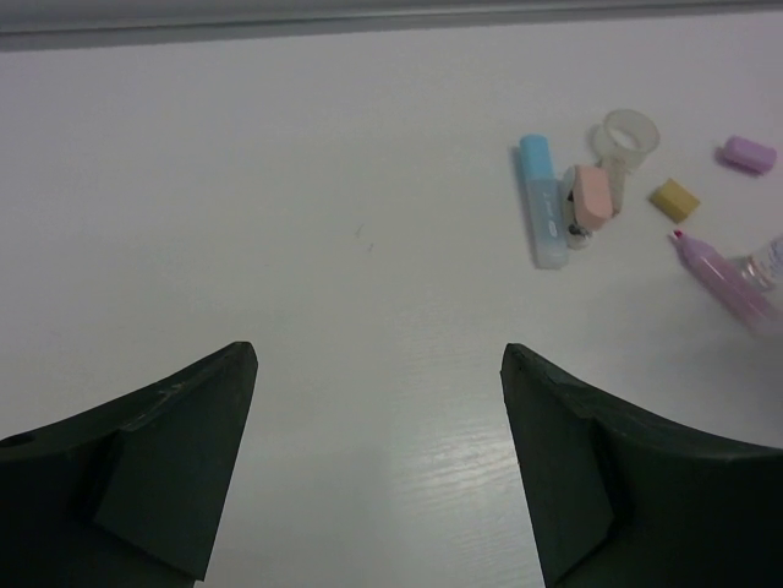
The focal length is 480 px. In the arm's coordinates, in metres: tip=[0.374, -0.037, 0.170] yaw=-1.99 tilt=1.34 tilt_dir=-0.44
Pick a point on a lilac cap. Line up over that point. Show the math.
Lilac cap: at (756, 158)
Spot straight below the gripper: (362, 444)
Error right in the image ≈ 0.333 m
Error up in the image ≈ 0.240 m
Image right, in the arm's axes = (cos(yaw), sin(yaw)) = (cos(-1.99), sin(-1.99)) = (-0.407, -0.913)
Image up, in the arm's axes = (-sin(yaw), cos(yaw)) = (0.913, -0.407)
Move = error right · image right + error up · image up = 0.333 · (-0.407, -0.913) + 0.240 · (0.913, -0.407) = (0.084, -0.402) m
Target = tip + move = (0.374, -0.037) + (0.084, -0.402) = (0.458, -0.439) m
Distance to move = √(0.084² + (-0.402)²) = 0.411 m
Already lined up (within 0.02 m)? 0.411 ≥ 0.02, so no
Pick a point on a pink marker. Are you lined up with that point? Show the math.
Pink marker: at (716, 272)
Spot straight below the gripper: (362, 444)
Error right in the image ≈ 0.270 m
Error up in the image ≈ 0.130 m
Image right, in the arm's axes = (cos(yaw), sin(yaw)) = (cos(-1.99), sin(-1.99)) = (-0.407, -0.913)
Image up, in the arm's axes = (-sin(yaw), cos(yaw)) = (0.913, -0.407)
Move = error right · image right + error up · image up = 0.270 · (-0.407, -0.913) + 0.130 · (0.913, -0.407) = (0.009, -0.299) m
Target = tip + move = (0.374, -0.037) + (0.009, -0.299) = (0.383, -0.336) m
Distance to move = √(0.009² + (-0.299)²) = 0.299 m
Lined up (within 0.02 m)? 0.299 ≥ 0.02, so no
